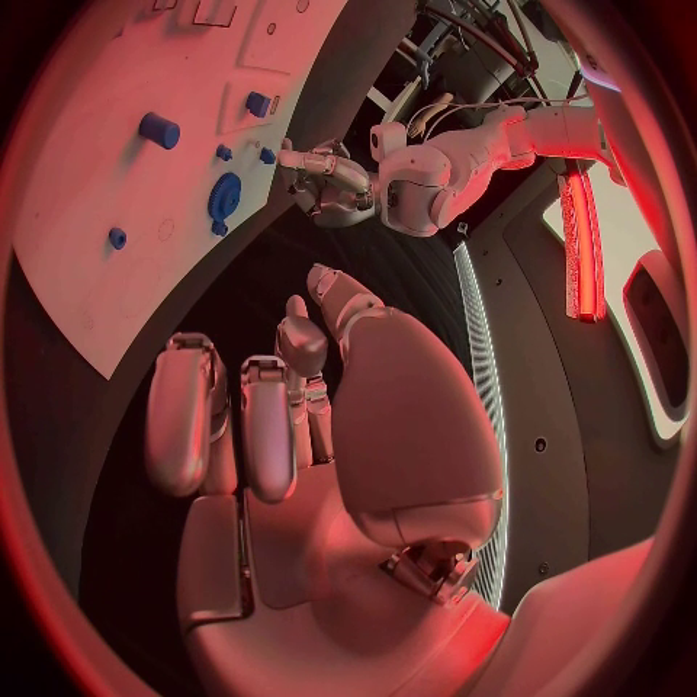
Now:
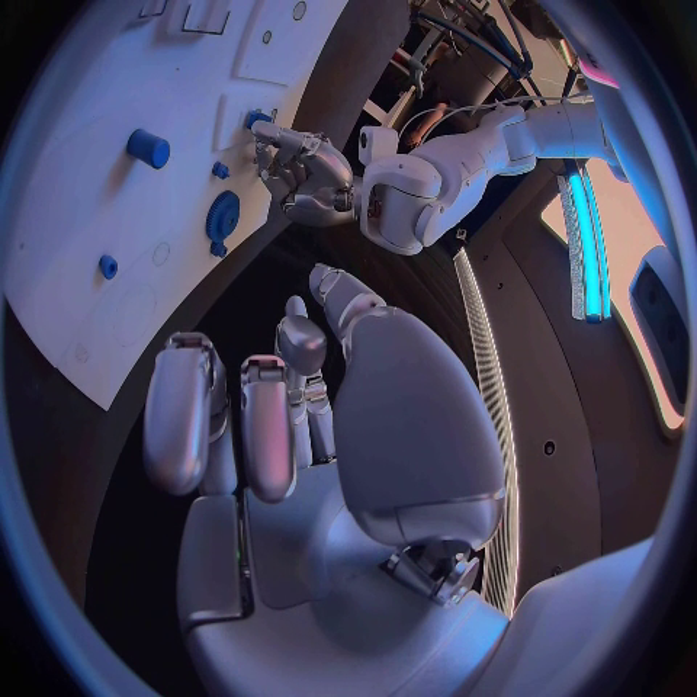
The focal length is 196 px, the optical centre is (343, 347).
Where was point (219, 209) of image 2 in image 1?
[222, 190]
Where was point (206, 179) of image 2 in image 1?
[210, 160]
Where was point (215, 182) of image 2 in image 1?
[218, 163]
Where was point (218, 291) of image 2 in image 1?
[218, 269]
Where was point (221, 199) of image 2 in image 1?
[223, 180]
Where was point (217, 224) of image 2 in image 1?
[218, 204]
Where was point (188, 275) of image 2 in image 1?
[190, 251]
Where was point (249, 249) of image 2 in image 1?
[249, 230]
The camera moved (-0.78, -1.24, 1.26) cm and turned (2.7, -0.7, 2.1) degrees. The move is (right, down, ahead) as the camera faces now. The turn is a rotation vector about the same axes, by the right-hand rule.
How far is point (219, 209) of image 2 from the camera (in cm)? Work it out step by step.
Same point in image 1: (222, 190)
Lens distortion: too large to triangulate
Estimated depth ≈ 20.2 cm
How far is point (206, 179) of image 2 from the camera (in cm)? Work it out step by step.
Same point in image 1: (210, 160)
Lens distortion: too large to triangulate
Estimated depth ≈ 16.0 cm
